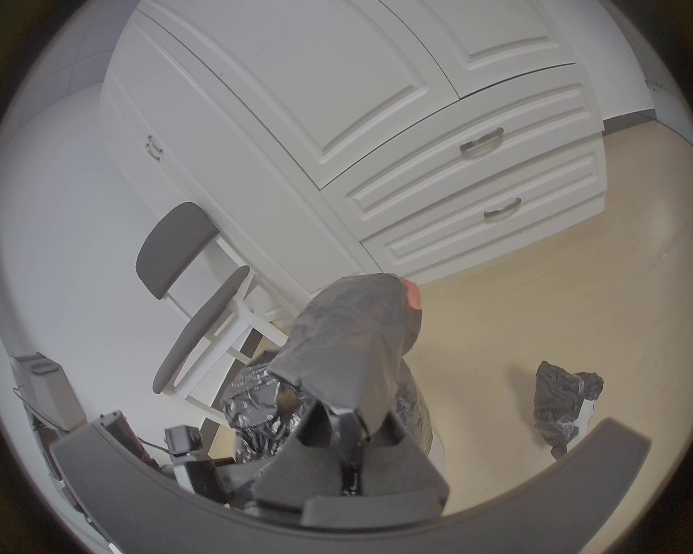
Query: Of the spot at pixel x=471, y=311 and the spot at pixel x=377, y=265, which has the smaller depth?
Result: The spot at pixel x=471, y=311.
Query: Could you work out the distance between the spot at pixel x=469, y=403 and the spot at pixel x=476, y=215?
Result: About 0.445 m.
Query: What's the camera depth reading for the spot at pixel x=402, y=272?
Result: About 0.601 m.
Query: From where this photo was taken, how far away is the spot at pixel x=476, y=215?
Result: About 0.415 m.
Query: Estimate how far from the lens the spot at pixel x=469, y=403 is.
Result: About 0.297 m.
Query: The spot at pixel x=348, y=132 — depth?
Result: About 0.360 m.
